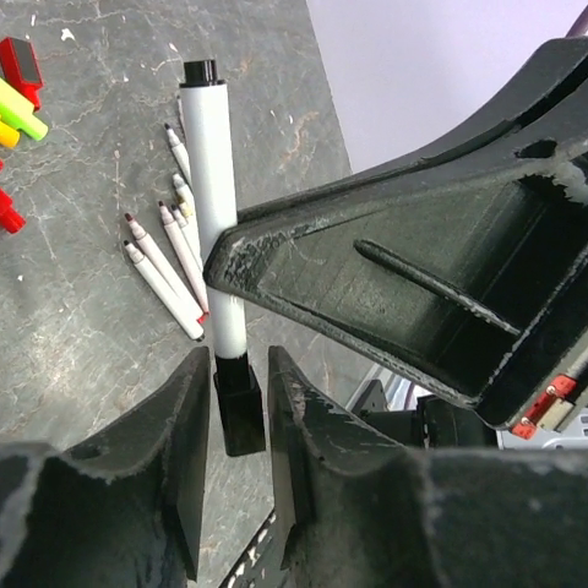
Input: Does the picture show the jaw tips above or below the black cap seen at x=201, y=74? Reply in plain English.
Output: In the picture, the jaw tips are below the black cap seen at x=201, y=74.
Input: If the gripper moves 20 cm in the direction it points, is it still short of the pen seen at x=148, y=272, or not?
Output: nope
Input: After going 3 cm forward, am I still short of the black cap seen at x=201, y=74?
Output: nope
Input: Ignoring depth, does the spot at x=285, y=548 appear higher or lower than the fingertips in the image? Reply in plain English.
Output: The spot at x=285, y=548 is lower in the image.
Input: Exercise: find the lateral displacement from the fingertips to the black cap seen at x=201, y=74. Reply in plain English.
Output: Just about 0.6 cm left.
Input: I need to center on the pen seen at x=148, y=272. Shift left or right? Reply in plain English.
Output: Looks like left.
